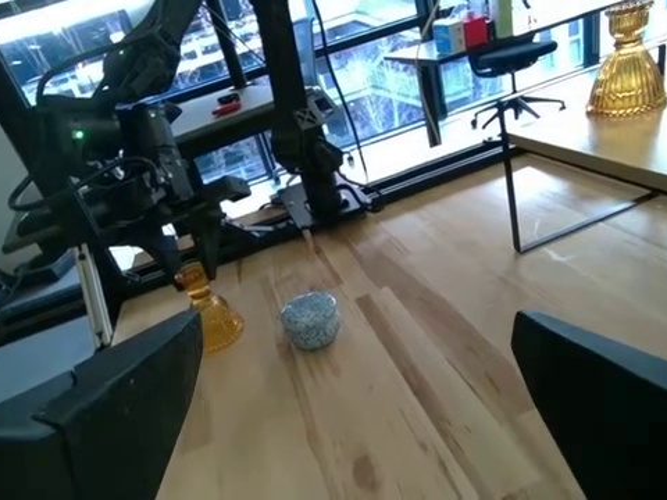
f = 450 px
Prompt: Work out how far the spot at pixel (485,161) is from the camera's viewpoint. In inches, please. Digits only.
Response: 30.8

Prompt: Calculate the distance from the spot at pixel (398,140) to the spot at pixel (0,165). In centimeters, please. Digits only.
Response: 298.4

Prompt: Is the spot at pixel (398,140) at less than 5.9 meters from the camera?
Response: Yes.

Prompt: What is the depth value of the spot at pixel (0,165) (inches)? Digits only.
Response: 127.3

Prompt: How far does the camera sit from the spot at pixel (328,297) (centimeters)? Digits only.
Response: 49.3

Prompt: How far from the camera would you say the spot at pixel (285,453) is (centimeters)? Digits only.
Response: 36.9

